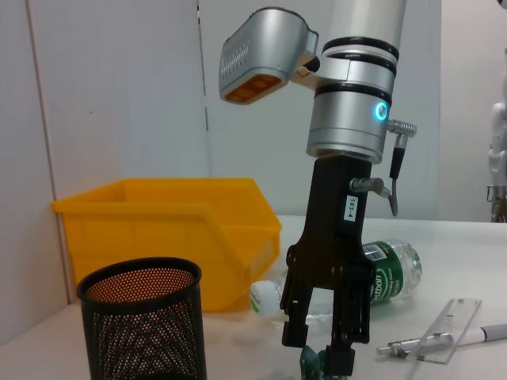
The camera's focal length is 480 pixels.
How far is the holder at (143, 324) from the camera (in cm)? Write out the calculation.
True size ~ 7.7 cm
Edges: (83, 323), (202, 317)
Size in the image = sqrt((202 - 83)**2 + (323 - 317)**2) = 119 px
Distance = focal length * true size / size in the image = 480 * 7.7 / 119 = 31.1 cm
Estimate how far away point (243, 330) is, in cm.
46.4
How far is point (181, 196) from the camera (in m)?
0.614
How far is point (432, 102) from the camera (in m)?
0.776
